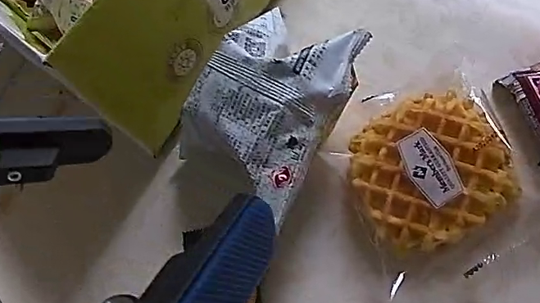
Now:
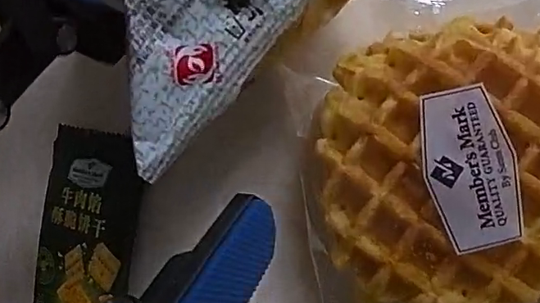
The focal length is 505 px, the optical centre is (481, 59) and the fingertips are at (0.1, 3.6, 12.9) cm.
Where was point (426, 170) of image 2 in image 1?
[410, 174]
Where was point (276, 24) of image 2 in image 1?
[311, 147]
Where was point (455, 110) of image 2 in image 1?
[414, 143]
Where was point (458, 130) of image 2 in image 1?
[419, 152]
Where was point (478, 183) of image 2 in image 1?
[435, 172]
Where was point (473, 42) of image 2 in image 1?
[414, 110]
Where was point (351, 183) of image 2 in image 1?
[376, 193]
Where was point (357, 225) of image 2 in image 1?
[385, 211]
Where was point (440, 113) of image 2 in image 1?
[408, 146]
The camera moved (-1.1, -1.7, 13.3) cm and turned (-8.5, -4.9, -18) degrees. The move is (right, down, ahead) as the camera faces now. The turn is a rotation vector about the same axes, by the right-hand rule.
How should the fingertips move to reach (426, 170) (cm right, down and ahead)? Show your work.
Same point in image 1: (410, 174)
Lens distortion: small
Without the rotation = (410, 174) rotated by (8.5, 4.9, 18) degrees = (434, 78)
Disparity in y = 78 − 170 = -92 px
Pixels from centre = 78 − 59 = 19 px
Depth = (focal length × move down − pixels from centre × move ahead) / disparity = (505 × (-1.7) − 19 × 13.3) / (-92) = (-858.5 − 252.7) / (-92) = -1111.2 / (-92) = 12.1 cm
Right of the camera = (x − centre x) × depth / focal length = (426 − 481) × 12.1 / 505 = -1.3 cm
Down from the camera = (y − centre y) × depth / focal length = (170 − 59) × 12.1 / 505 = 2.7 cm
Offset = (right, down, depth) − fingertips = (-1.3, 2.7, 12.1) − (0.1, 3.6, 12.9) = (-1.4, -0.9, -0.8) cm
Between the fingers? maybe
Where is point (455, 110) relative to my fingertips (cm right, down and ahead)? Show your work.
Same point in image 1: (414, 143)
Lens distortion: small
Without the rotation = (414, 143) rotated by (8.5, 4.9, 18) degrees = (447, 51)
Disparity in y = 51 − 110 = -59 px
Pixels from centre = 51 − 59 = -8 px
Depth = (focal length × move down − pixels from centre × move ahead) / disparity = (505 × (-1.7) − (-8) × 13.3) / (-59) = (-858.5 − (-106.4)) / (-59) = -752.1 / (-59) = 12.7 cm
Right of the camera = (x − centre x) × depth / focal length = (455 − 481) × 12.7 / 505 = -0.7 cm
Down from the camera = (y − centre y) × depth / focal length = (110 − 59) × 12.7 / 505 = 1.3 cm
Offset = (right, down, depth) − fingertips = (-0.7, 1.3, 12.7) − (0.1, 3.6, 12.9) = (-0.8, -2.3, -0.2) cm
Between the fingers? no
